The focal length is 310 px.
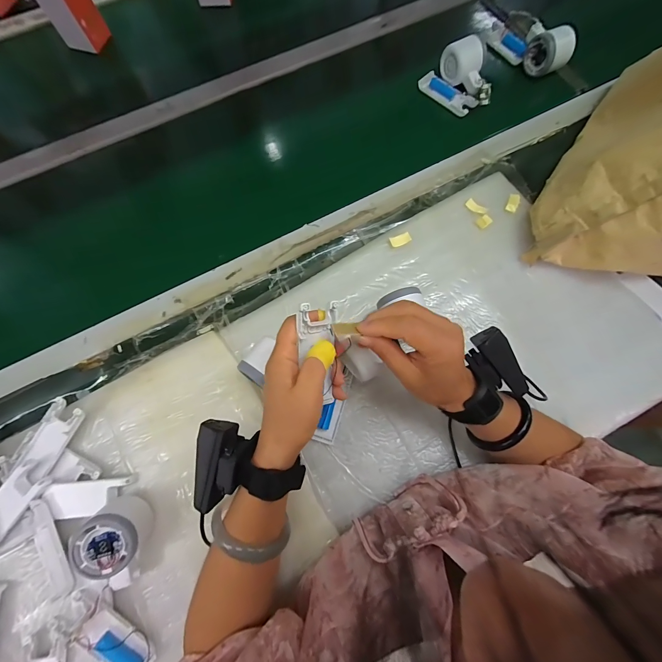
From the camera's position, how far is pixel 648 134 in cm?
33.2

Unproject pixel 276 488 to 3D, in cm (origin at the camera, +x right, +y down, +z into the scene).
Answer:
(-4.5, 12.9, 25.7)

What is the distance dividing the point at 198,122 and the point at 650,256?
3.020 feet

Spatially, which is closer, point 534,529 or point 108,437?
point 534,529

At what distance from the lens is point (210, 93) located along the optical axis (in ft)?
1.884

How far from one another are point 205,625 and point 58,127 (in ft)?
3.513

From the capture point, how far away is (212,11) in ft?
2.104

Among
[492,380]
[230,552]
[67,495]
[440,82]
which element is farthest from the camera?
[440,82]

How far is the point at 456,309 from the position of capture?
1.414ft

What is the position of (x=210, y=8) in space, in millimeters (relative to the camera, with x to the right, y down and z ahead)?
(-243, -647, 631)

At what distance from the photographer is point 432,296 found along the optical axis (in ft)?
1.444

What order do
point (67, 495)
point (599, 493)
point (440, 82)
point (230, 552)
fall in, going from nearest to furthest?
point (599, 493)
point (230, 552)
point (67, 495)
point (440, 82)

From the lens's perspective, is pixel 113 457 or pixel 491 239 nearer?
pixel 113 457

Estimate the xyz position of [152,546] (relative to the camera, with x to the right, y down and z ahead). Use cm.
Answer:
(-19.9, 24.0, 35.1)

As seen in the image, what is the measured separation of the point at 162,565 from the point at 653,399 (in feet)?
2.043

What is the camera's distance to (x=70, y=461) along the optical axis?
37.3 cm

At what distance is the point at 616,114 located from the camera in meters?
0.459

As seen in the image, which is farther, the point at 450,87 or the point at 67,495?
the point at 450,87

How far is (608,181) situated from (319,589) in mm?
527

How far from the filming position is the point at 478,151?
1.640ft

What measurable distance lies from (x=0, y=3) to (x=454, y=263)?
0.968 m

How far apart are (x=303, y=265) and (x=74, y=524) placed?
1.347ft

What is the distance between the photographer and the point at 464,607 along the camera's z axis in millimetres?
199
